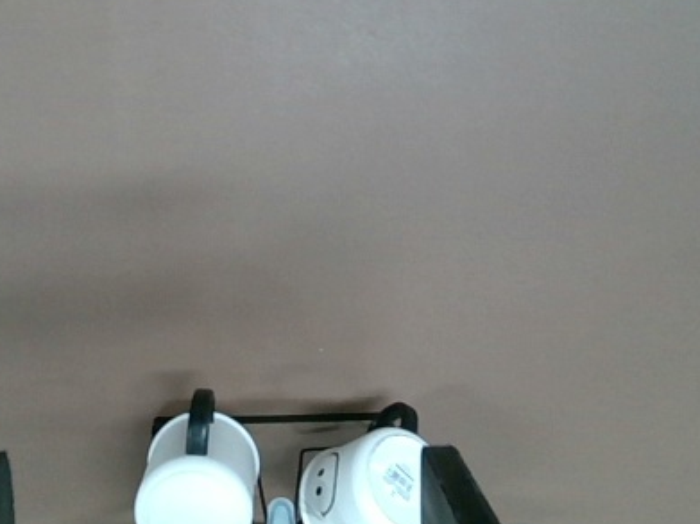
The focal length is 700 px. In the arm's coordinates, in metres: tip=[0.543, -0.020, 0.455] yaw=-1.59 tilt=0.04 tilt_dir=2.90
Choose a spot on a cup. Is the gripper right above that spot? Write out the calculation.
Cup: at (194, 508)
Where the gripper would land: (250, 197)
Offset right in the picture: about -0.042 m
Offset up in the picture: about -0.204 m
Picture right, in the arm's axes = (cos(yaw), sin(yaw)) = (cos(-1.59), sin(-1.59)) = (-0.019, -1.000)
Picture up, in the arm's axes = (-sin(yaw), cos(yaw)) = (1.000, -0.019)
Move = offset right * picture right + offset up * picture up = -0.042 * (-0.019, -1.000) + (-0.204) * (1.000, -0.019) = (-0.203, 0.046) m
New position = tip + move = (0.543, -0.020) + (-0.203, 0.046) = (0.340, 0.026) m
Distance to move = sqrt((-0.203)^2 + 0.046^2) = 0.208 m
Lined up (within 0.02 m)? 0.208 >= 0.02, so no
